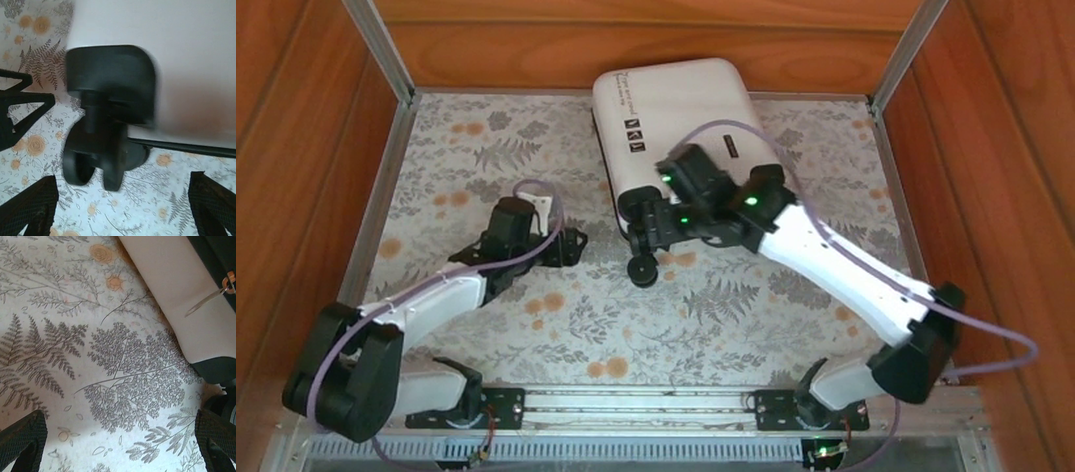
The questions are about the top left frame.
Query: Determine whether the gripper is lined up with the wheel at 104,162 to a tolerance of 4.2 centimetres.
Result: Yes
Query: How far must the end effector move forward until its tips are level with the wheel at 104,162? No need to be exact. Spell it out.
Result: Four centimetres
